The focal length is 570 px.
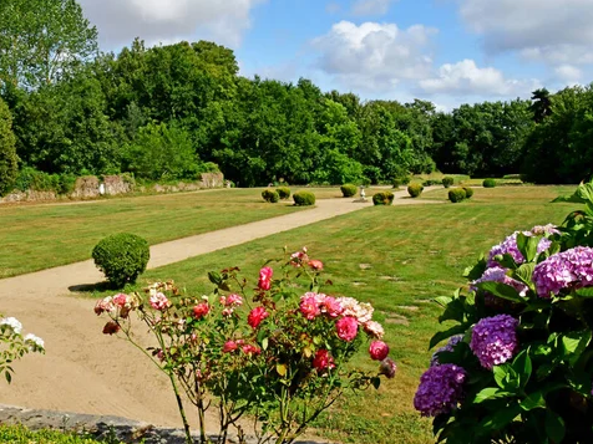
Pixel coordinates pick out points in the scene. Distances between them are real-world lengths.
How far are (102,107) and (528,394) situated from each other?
4581 centimetres

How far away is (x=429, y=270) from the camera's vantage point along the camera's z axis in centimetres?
1182

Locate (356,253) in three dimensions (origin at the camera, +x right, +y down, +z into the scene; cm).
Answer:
(149, 77, 1413)

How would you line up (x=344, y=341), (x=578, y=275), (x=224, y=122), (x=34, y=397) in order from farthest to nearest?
1. (x=224, y=122)
2. (x=34, y=397)
3. (x=344, y=341)
4. (x=578, y=275)

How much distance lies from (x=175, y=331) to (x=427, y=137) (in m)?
63.9

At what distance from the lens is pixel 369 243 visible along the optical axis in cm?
1571

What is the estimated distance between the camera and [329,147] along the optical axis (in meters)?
51.0

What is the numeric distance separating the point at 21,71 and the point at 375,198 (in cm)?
2552

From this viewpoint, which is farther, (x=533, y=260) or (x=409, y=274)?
(x=409, y=274)

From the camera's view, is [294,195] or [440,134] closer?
[294,195]

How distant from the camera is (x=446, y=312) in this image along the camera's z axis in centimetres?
240

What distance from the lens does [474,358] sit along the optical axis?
7.19 feet

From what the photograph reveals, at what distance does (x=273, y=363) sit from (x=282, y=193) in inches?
1113

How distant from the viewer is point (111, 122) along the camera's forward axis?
45.0 meters

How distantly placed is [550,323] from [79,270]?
12.0 metres

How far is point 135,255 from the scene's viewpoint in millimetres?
10331

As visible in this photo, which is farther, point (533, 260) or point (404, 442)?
point (404, 442)

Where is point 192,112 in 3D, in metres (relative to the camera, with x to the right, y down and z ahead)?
(-9.59, -10.10, 51.98)

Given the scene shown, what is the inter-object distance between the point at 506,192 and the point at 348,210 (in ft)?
45.3

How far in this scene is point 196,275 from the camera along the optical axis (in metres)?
11.5

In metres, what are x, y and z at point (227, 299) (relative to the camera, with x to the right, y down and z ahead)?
(-0.40, 0.44, 3.26)

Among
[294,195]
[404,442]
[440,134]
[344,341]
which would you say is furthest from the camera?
[440,134]

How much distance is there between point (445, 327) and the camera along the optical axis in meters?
7.73
